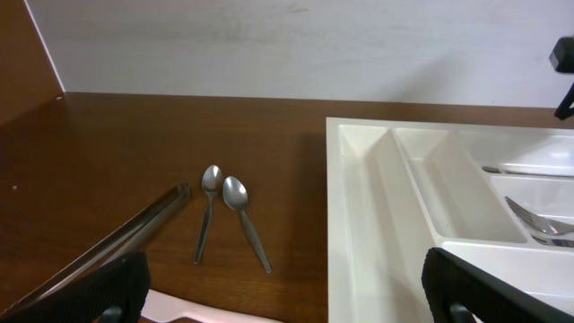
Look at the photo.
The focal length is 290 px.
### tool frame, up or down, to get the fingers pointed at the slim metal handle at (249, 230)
Down

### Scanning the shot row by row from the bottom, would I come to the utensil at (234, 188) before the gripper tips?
No

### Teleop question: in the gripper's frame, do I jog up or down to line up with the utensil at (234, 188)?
Down

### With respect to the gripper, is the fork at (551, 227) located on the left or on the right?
Right

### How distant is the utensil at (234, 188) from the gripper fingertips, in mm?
260 millimetres

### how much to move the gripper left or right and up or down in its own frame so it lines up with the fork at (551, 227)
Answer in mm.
294 millimetres to the right / 135 millimetres down

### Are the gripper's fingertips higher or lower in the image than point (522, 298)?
Higher

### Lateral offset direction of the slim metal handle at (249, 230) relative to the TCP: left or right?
Left

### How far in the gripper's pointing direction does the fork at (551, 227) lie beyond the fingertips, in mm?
187 millimetres

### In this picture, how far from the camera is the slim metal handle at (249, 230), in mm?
322 millimetres

